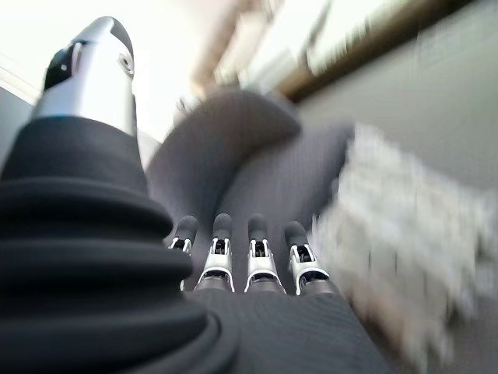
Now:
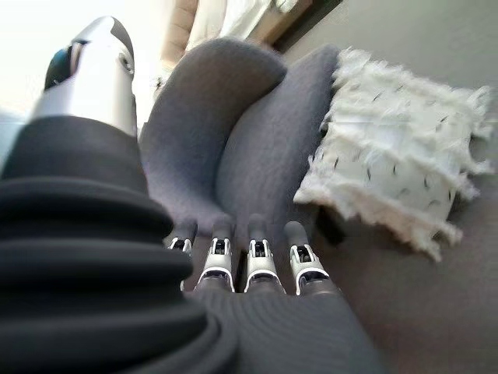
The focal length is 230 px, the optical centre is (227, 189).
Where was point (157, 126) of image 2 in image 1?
[170, 149]
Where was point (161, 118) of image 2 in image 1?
[176, 142]
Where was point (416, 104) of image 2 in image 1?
[425, 195]
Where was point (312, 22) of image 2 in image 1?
[335, 84]
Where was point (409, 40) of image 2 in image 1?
[424, 124]
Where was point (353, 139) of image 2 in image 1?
[357, 213]
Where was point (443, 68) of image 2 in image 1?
[453, 159]
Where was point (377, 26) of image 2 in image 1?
[396, 103]
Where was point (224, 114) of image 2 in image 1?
[237, 151]
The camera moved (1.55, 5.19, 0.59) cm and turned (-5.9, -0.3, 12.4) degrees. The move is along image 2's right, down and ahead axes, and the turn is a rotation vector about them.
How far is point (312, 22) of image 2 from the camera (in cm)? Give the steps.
Match in image 1: (335, 84)
Lens distortion: small
Without the rotation = (335, 84) rotated by (5.9, 0.3, -12.4) degrees = (314, 31)
Disparity in y = 31 - 22 = 9 px, too small to triangulate
Depth by eye ~ 144.8 cm
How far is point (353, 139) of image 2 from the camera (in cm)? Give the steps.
Match in image 1: (357, 213)
Lens distortion: small
Without the rotation = (357, 213) rotated by (5.9, 0.3, -12.4) degrees = (358, 161)
Disparity in y = 161 - 139 = 22 px
Pixels from centre = 161 - 189 = -28 px
Depth = (focal length * move down - pixels from centre * move ahead) / disparity = (230 * 5.19 - (-28) * 0.59) / 22 = (1193.7 - (-16.52)) / 22 = 1210.22 / 22 = 55.0 cm
